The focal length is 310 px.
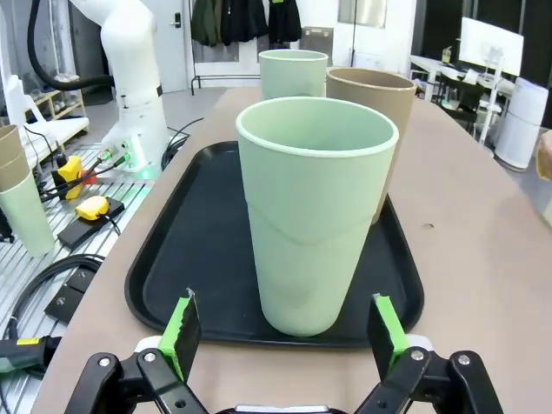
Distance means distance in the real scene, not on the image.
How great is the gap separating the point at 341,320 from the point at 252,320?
71 millimetres

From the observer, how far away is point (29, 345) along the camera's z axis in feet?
0.959

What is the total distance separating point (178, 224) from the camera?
0.341 meters

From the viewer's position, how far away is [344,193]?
0.139m

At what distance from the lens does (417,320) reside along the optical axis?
0.736ft

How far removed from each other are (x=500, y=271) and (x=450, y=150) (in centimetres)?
32.2

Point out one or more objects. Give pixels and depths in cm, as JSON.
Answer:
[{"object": "tray", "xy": [189, 259], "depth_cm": 29.6}]

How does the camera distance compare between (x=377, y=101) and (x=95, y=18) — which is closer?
(x=377, y=101)

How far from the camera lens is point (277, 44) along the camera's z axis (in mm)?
3495

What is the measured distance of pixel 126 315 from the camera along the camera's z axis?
0.240 metres

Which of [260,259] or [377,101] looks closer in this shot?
[260,259]

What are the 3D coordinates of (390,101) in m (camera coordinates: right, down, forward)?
(0.095, -0.089, 0.241)

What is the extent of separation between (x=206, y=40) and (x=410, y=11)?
102.11 inches

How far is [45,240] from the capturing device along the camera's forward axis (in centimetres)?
48.7

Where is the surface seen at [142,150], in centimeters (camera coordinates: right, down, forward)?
(-31.6, -13.6, 69.0)

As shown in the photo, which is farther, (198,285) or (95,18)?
(95,18)

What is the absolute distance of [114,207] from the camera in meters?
0.586

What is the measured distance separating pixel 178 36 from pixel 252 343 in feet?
13.762
